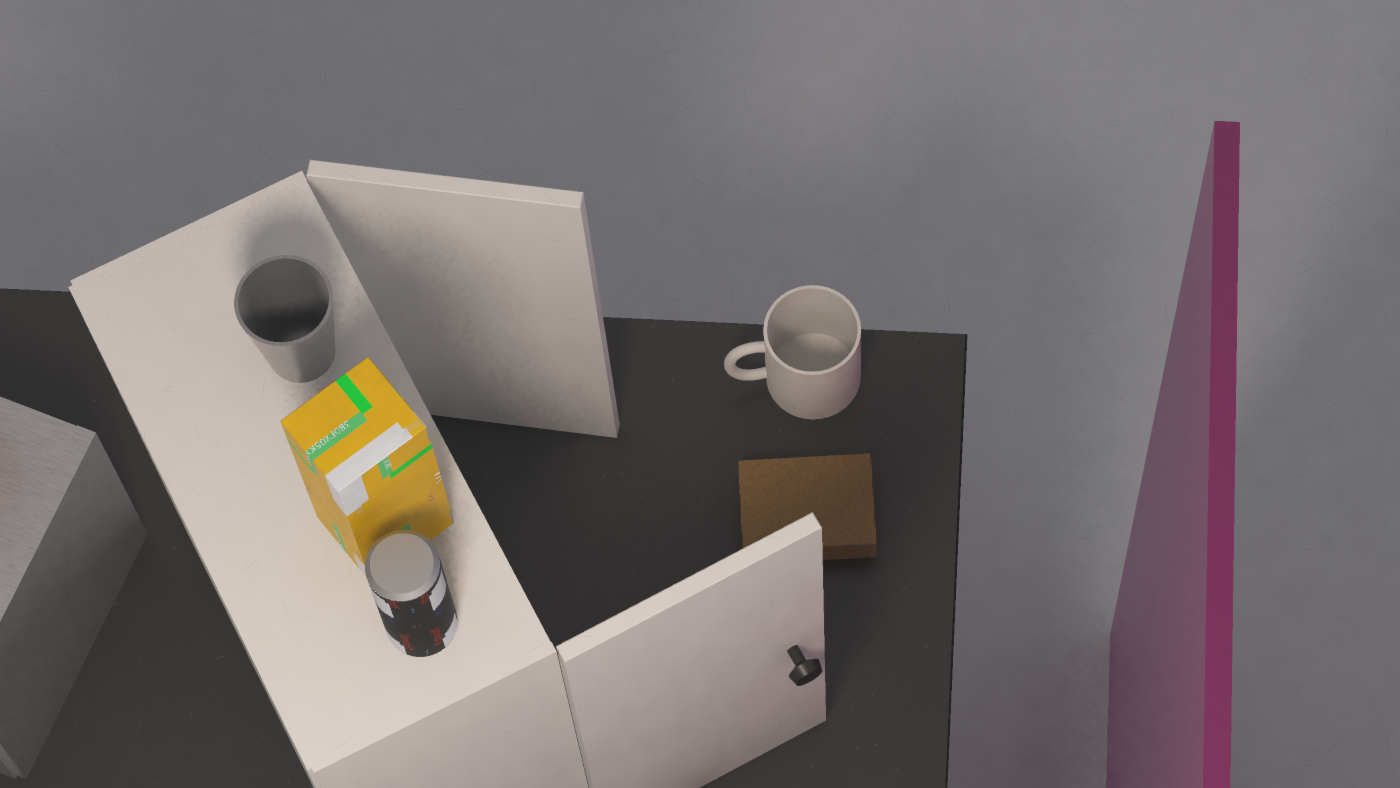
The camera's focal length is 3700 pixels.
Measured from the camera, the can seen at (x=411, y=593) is 2.6m away.
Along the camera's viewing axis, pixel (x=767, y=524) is 3.2m out.
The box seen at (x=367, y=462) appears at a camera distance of 2.6m.
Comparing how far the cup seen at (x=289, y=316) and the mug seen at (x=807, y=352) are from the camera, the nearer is the cup.
